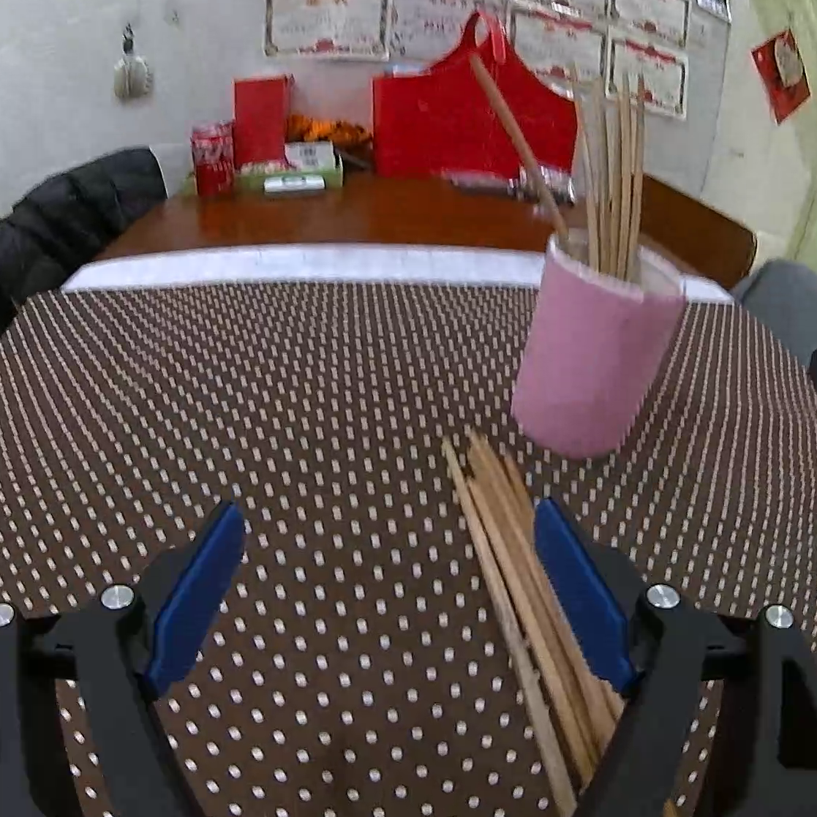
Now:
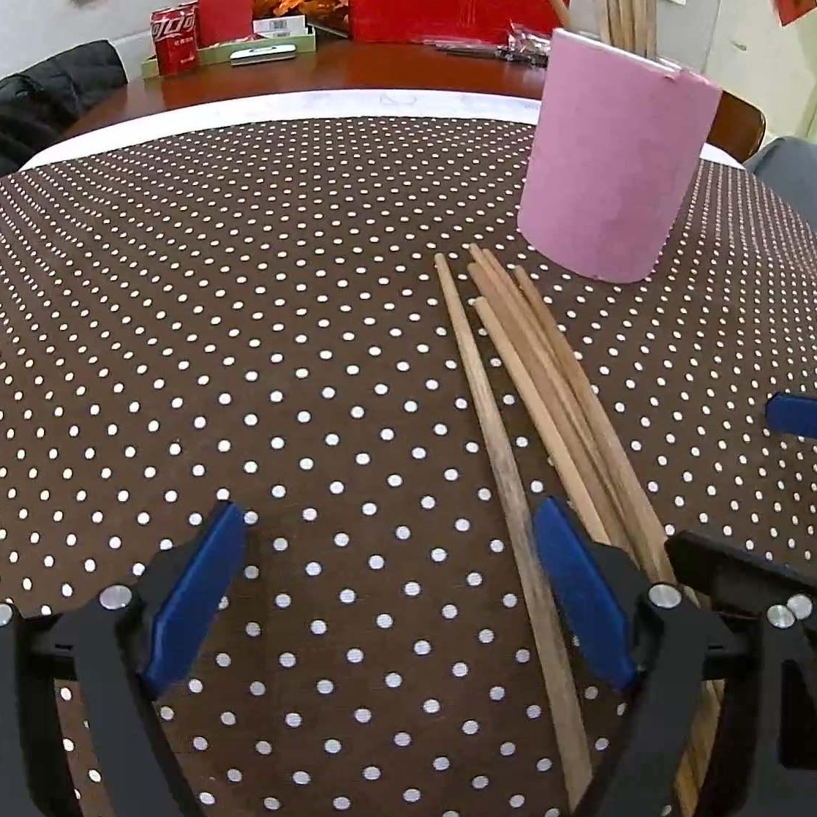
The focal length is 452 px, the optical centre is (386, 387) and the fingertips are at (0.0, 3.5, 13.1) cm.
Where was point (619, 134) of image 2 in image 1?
[593, 353]
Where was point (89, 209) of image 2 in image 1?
[142, 354]
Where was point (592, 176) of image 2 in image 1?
[570, 383]
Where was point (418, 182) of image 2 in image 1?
[430, 358]
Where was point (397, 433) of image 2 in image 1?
[408, 593]
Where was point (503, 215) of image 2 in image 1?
[500, 396]
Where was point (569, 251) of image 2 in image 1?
[550, 436]
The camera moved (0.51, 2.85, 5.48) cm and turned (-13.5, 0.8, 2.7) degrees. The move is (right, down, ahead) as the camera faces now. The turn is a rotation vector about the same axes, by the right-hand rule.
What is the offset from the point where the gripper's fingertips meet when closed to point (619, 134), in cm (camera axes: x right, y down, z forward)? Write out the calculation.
Match in image 1: (593, 353)
Lens distortion: too large to triangulate
Estimated depth ≈ 14.1 cm
Right of the camera ≈ 9.2 cm
Down from the camera ≈ -10.0 cm
From the fingertips = (right, down, depth) - fingertips = (9.2, -10.0, 14.1) - (0.0, 3.5, 13.1) = (9.2, -13.5, 1.0) cm
Between the fingers? no
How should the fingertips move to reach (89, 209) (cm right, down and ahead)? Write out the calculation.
Match in image 1: (142, 354)
Lens distortion: too large to triangulate
Estimated depth ≈ 22.7 cm
Right of the camera ≈ -19.1 cm
Down from the camera ≈ -11.5 cm
From the fingertips = (right, down, depth) - fingertips = (-19.1, -11.5, 22.7) - (0.0, 3.5, 13.1) = (-19.1, -15.0, 9.6) cm
Between the fingers? no
